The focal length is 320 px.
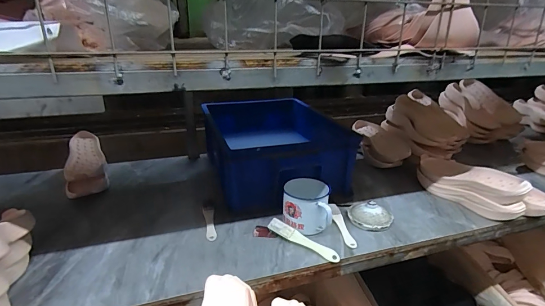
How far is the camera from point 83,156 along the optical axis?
0.960m

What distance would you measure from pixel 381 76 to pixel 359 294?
34.08 inches

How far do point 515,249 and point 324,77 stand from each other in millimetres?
1520

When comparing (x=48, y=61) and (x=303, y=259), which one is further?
(x=303, y=259)

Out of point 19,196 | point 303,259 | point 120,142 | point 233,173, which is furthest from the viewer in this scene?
point 120,142

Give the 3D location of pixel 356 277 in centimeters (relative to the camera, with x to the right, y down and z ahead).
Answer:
(29.5, 43.7, 112.2)

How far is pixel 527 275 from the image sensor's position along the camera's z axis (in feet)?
4.601

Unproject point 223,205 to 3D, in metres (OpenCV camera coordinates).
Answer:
(-0.117, 0.125, 0.768)

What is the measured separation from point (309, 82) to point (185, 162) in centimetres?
69.6

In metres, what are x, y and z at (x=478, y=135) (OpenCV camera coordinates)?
(0.790, -0.066, 1.228)

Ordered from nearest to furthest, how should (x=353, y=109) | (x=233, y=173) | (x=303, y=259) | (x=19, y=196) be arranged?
1. (x=303, y=259)
2. (x=233, y=173)
3. (x=19, y=196)
4. (x=353, y=109)

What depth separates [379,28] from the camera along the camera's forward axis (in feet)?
2.006

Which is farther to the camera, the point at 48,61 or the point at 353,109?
the point at 353,109

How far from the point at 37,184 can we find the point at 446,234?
3.625 ft

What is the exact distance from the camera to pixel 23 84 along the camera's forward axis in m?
0.372

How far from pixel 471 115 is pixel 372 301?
82.0 cm

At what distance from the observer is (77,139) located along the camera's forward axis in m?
1.035

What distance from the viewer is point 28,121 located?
2029 mm

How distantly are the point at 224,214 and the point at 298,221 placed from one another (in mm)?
182

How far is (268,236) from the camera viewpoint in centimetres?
69.4

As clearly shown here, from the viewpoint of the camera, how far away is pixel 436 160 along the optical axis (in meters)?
0.954

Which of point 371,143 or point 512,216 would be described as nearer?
point 512,216

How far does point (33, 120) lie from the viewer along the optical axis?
206.3 cm
